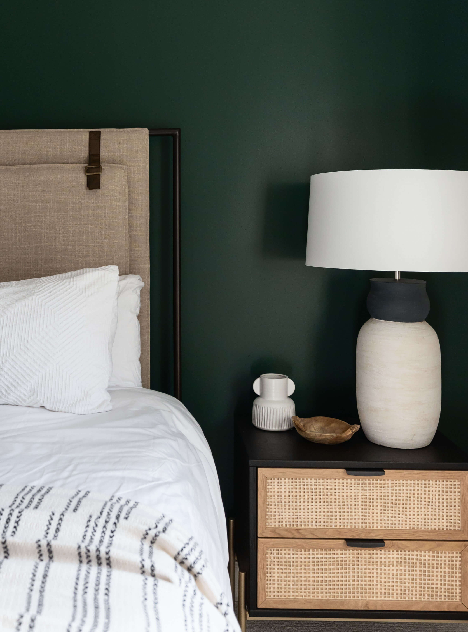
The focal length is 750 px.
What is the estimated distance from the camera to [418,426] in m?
2.35

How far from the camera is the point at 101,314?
2.20 meters

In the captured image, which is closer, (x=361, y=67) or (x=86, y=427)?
(x=86, y=427)

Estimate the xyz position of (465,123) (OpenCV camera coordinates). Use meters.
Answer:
(0.84, -0.70, 2.76)

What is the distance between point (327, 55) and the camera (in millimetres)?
2732

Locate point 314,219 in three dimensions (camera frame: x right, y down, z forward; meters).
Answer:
(0.26, -0.31, 2.45)

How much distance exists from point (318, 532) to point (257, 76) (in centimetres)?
160

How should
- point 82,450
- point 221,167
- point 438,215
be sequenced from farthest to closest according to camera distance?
point 221,167 > point 438,215 > point 82,450

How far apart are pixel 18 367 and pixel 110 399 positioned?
0.30 m

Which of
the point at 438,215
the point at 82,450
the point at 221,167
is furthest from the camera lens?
the point at 221,167

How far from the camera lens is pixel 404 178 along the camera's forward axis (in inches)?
87.3

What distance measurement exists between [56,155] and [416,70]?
1330 millimetres

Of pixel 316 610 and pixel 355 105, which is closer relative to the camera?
pixel 316 610

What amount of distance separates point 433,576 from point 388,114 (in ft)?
5.23

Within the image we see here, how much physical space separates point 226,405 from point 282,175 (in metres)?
0.87

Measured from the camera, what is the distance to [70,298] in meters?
2.16

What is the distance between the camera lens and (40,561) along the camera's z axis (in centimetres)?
110

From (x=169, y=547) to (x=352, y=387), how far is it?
5.50ft

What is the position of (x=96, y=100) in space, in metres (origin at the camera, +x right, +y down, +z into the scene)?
(-0.50, -0.78, 2.72)

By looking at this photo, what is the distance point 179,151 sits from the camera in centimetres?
268

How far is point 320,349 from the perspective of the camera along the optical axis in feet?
9.14

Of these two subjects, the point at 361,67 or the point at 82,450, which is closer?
the point at 82,450

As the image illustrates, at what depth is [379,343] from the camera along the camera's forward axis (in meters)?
2.39
